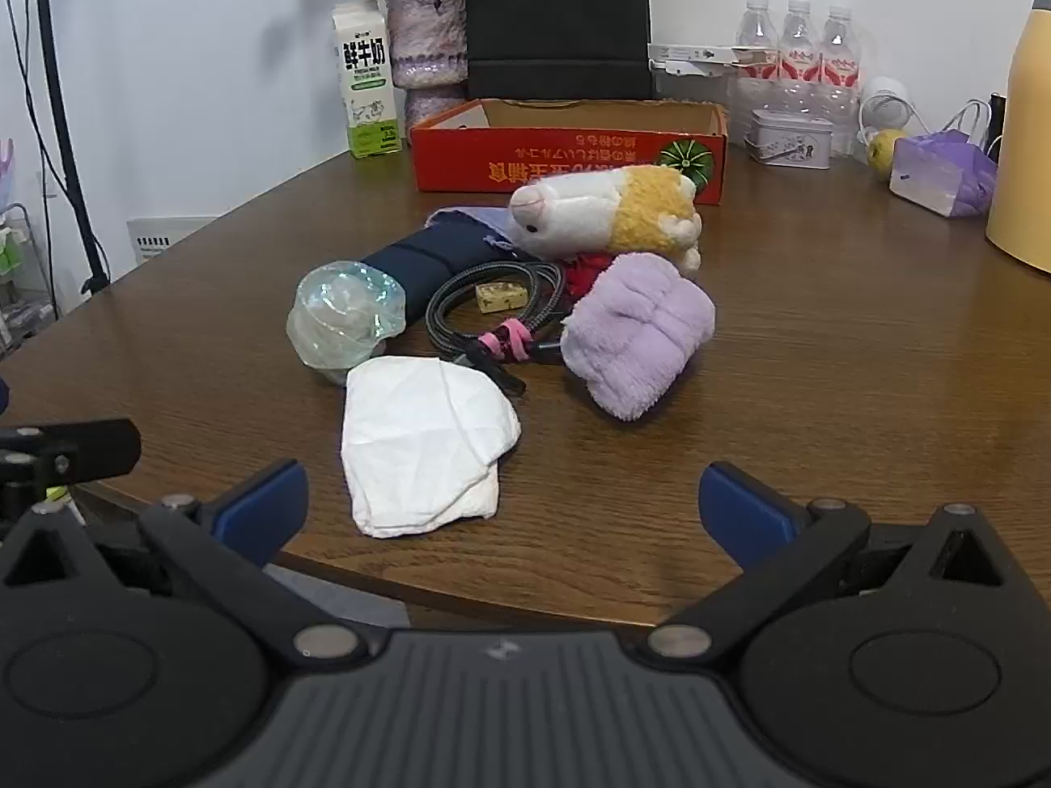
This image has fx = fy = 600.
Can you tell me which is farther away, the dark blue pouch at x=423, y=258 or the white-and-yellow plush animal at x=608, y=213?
The dark blue pouch is the farther one.

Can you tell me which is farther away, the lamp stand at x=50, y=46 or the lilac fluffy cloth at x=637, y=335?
The lamp stand is the farther one.

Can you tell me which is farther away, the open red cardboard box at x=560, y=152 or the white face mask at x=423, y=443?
The open red cardboard box is the farther one.

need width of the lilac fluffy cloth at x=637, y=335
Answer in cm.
About 5.6 centimetres, judging by the image.

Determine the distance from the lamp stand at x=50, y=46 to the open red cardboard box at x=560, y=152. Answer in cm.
roughly 83.9 centimetres

